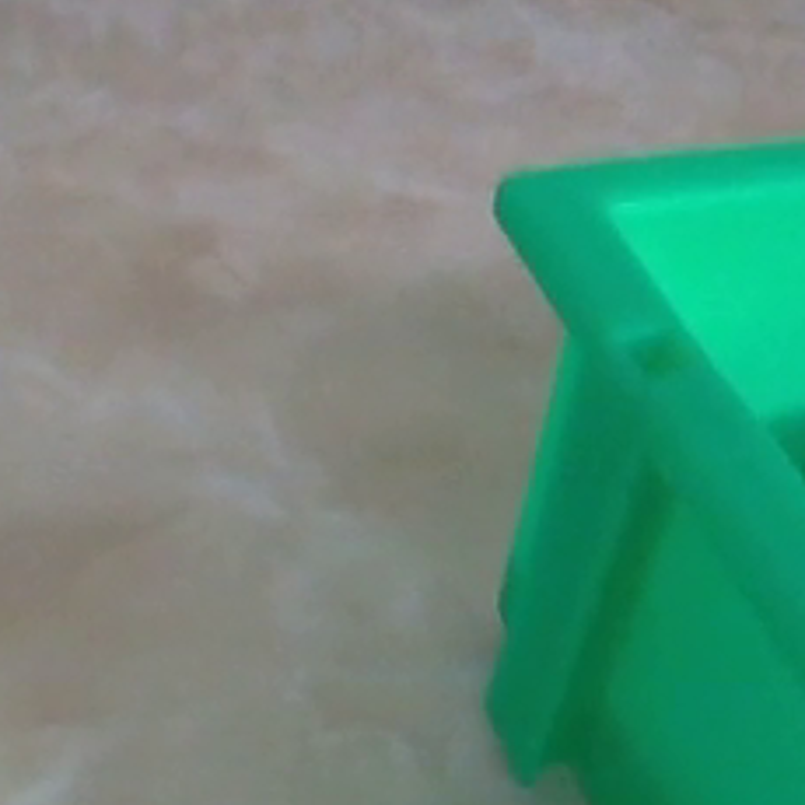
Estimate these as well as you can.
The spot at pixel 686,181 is 8.3 cm above the table.
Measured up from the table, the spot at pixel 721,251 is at 7.4 cm.
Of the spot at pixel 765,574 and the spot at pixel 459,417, the spot at pixel 459,417 is lower.
